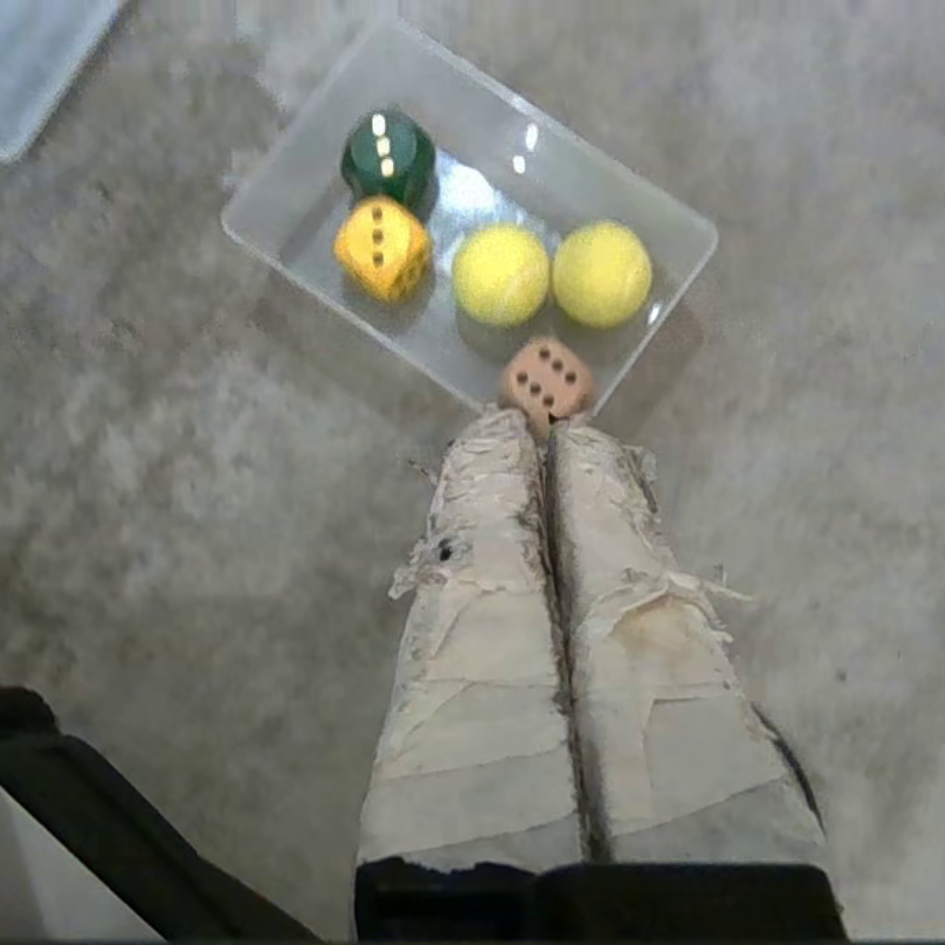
In reality, the green die at 389,148 is 60 millimeters wide.
The camera sees the yellow die at 384,241 at a depth of 571 millimeters.
The span of the yellow die at 384,241 from edge to edge is 60 millimeters.
distance from the yellow die at 384,241 to the green die at 389,148 is roughly 62 millimeters
Seen from the camera, the green die at 389,148 lies at a depth of 574 millimeters.
